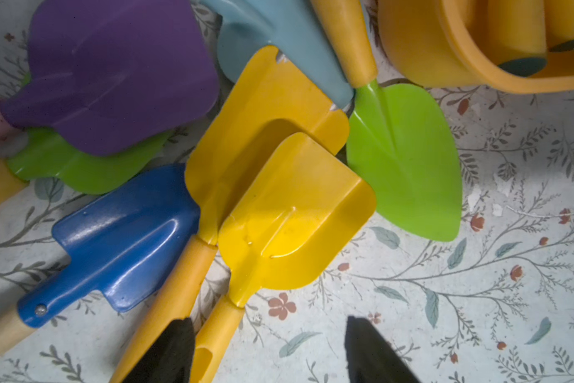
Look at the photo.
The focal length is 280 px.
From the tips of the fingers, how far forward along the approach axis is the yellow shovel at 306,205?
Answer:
6 cm
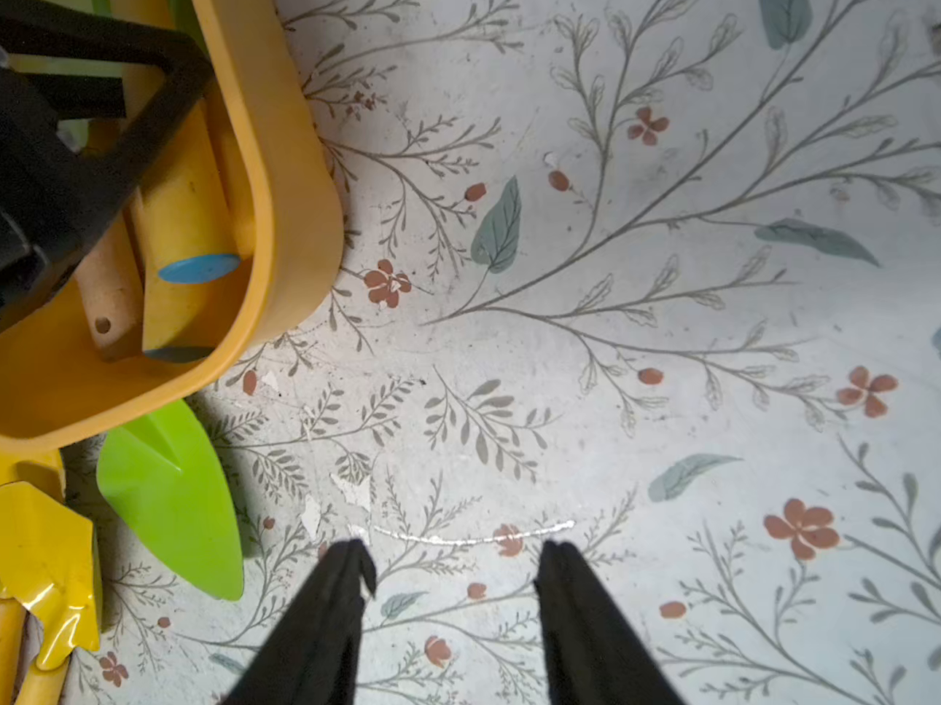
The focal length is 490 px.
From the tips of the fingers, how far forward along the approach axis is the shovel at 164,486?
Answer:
11 cm
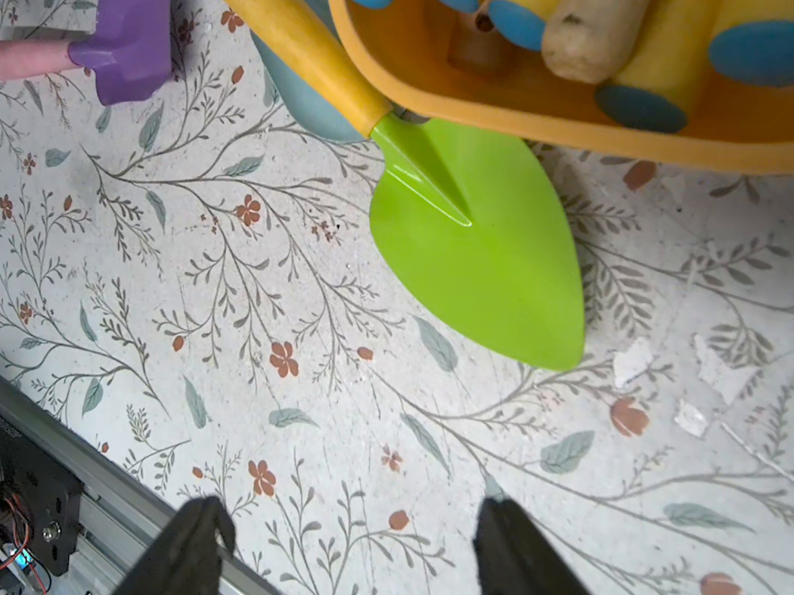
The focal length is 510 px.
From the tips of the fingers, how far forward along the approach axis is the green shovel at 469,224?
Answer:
13 cm
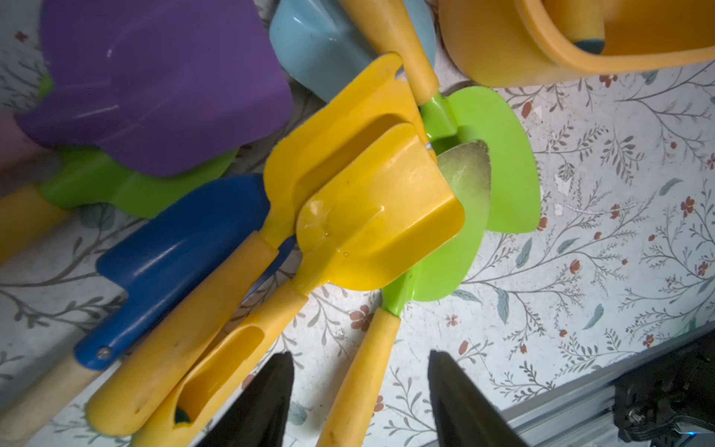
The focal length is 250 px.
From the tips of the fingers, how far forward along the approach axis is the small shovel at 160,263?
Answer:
4 cm
